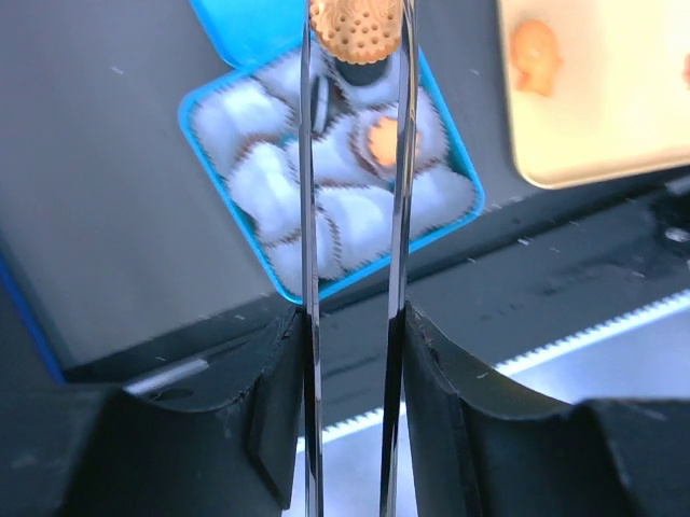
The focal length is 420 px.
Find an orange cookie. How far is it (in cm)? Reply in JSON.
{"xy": [535, 58], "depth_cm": 35.5}
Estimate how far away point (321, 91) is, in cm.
33.8
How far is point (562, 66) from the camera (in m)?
0.372
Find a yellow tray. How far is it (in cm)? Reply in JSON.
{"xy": [615, 119], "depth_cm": 38.5}
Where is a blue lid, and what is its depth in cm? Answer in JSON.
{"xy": [250, 31], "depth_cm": 35.1}
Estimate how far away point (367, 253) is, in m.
0.370
